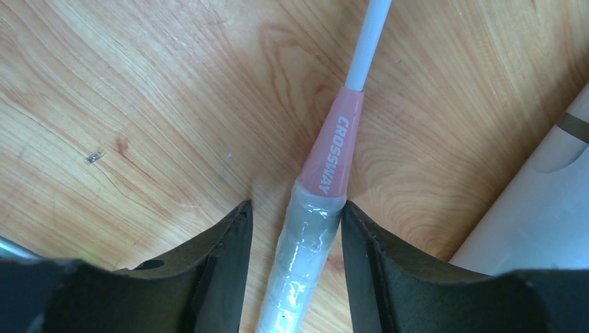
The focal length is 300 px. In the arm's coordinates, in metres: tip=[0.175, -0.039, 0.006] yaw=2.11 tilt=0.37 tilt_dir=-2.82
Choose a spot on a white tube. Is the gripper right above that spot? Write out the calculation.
White tube: pixel (313, 211)
Spot straight below the gripper: (297, 204)
Offset right in the image ≈ 0.006 m
Offset up in the image ≈ 0.008 m, after correcting for the viewing angle (in raw pixels, the point is below the landing spot)
Image right, in the arm's axes = (cos(yaw), sin(yaw)) = (cos(2.11), sin(2.11)) = (-0.513, 0.858)
Image up, in the arm's axes = (-sin(yaw), cos(yaw)) = (-0.858, -0.513)
Move = offset right × image right + offset up × image up = 0.006 × (-0.513, 0.858) + 0.008 × (-0.858, -0.513) = (-0.010, 0.001) m
Goal = tip + move = (0.175, -0.039) + (-0.010, 0.001) = (0.165, -0.038) m
Length of the move = √((-0.010)² + 0.001²) = 0.010 m
Lined up (within 0.02 m)? 0.010 < 0.02, so yes
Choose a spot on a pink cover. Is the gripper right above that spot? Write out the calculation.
Pink cover: pixel (328, 164)
Spot straight below the gripper: (297, 204)
Offset right in the image ≈ 0.012 m
Offset up in the image ≈ 0.029 m
Image right, in the arm's axes = (cos(yaw), sin(yaw)) = (cos(2.11), sin(2.11)) = (-0.513, 0.858)
Image up, in the arm's axes = (-sin(yaw), cos(yaw)) = (-0.858, -0.513)
Move = offset right × image right + offset up × image up = 0.012 × (-0.513, 0.858) + 0.029 × (-0.858, -0.513) = (-0.031, -0.005) m
Goal = tip + move = (0.175, -0.039) + (-0.031, -0.005) = (0.144, -0.044) m
Length of the move = √((-0.031)² + (-0.005)²) = 0.031 m
Lined up (within 0.02 m)? 0.031 ≥ 0.02, so no
